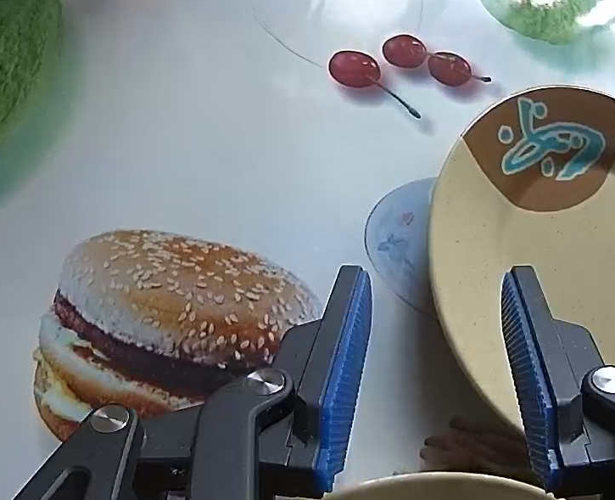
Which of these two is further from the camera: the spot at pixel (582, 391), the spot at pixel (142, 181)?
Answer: the spot at pixel (142, 181)
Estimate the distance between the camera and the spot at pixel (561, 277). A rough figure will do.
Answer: 17 centimeters
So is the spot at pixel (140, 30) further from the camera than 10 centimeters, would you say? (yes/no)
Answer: yes
